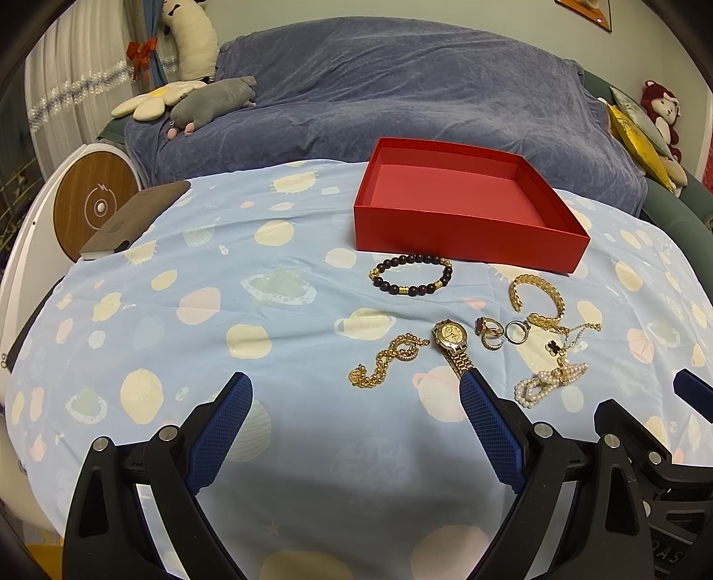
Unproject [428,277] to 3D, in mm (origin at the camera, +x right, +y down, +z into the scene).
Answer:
(62, -20, 238)

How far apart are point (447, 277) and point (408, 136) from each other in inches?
27.02

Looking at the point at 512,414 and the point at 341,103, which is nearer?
the point at 512,414

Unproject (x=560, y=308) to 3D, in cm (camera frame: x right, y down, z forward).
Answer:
(18.8, 0.8, 20.7)

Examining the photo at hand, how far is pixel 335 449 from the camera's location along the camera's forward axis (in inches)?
5.66

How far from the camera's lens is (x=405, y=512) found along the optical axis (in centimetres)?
11.6

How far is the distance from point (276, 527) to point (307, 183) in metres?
0.388

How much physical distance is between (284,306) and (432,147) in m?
0.342

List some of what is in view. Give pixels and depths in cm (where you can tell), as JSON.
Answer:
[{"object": "brown notebook", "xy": [133, 218], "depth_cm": 33.0}, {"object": "gold chain", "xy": [386, 363]}, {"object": "dark bead bracelet", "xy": [412, 279]}, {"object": "empty red box", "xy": [468, 231], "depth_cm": 22.5}, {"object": "pearl bracelet", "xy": [550, 379]}, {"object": "gold bangle", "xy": [536, 301]}]

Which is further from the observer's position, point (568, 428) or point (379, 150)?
point (379, 150)

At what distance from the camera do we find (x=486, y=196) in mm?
340

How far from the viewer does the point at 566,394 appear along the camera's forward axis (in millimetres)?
153

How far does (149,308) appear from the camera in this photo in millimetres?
220

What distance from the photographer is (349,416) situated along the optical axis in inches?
6.22

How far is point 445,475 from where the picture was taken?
0.129 meters

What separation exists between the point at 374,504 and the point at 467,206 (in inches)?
13.07

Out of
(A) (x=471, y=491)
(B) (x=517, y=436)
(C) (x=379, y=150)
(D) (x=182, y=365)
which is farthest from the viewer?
(C) (x=379, y=150)

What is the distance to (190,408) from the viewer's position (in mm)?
156
